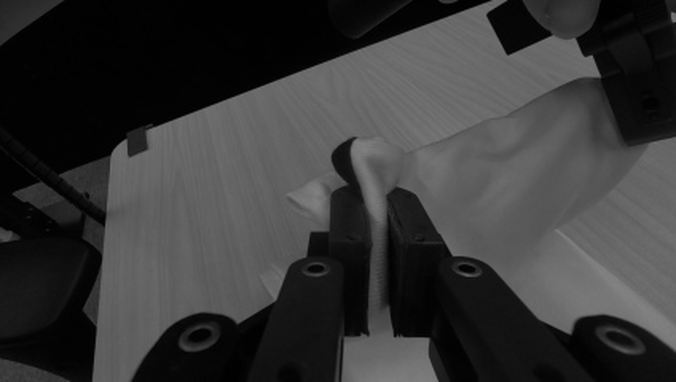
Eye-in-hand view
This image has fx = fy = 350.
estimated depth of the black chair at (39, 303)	26.7 centimetres
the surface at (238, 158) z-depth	32.8 centimetres
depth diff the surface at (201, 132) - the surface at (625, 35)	27.2 centimetres
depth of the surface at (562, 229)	22.6 centimetres
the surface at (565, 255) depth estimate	21.3 centimetres
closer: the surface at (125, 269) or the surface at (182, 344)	The surface at (182, 344)
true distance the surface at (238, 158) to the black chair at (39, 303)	19.2 centimetres
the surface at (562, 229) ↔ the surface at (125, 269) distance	31.8 centimetres
